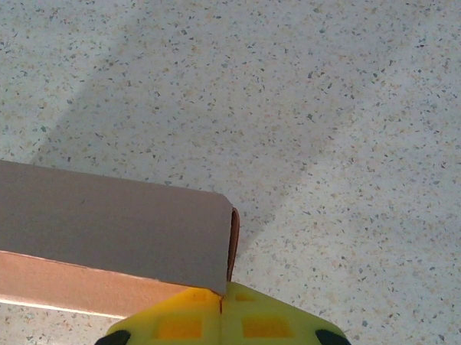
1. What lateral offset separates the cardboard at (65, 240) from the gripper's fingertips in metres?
left: 0.046
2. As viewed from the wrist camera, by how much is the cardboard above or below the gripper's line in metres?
up: 0.019
